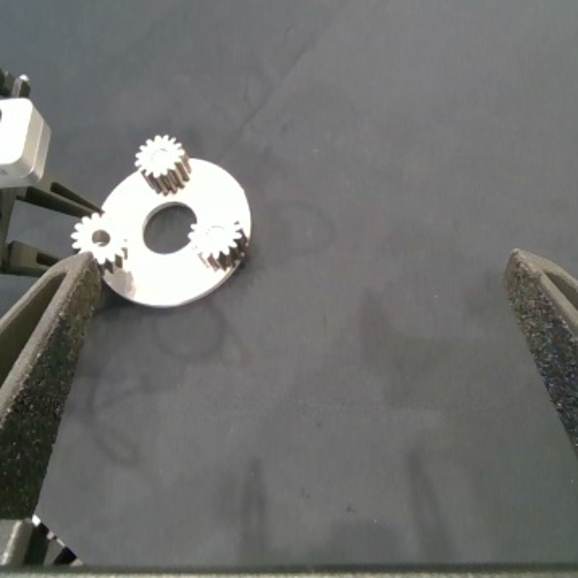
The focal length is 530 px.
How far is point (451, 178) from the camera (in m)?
0.418
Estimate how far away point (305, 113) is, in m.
0.467
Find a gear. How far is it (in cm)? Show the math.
Pixel: (165, 168)
Endpoints: (144, 144), (185, 185)
Size in the image = sqrt((185 - 144)**2 + (185 - 144)**2) = 58 px
Real size ~ 4.7 cm
Distance from the camera = focal length * real size / size in the image = 530 * 4.7 / 58 = 42.9 cm
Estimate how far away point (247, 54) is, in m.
0.505
